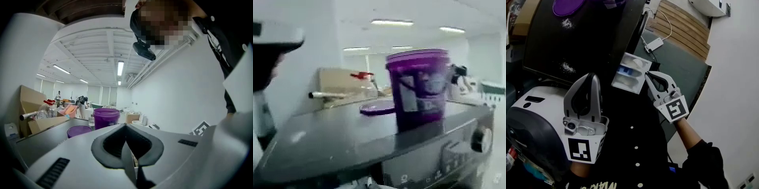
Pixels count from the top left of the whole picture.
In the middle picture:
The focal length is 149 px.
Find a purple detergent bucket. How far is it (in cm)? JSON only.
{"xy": [418, 87], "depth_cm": 31.8}
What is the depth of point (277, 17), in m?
1.220
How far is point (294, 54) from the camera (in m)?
1.380
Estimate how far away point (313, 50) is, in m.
1.461
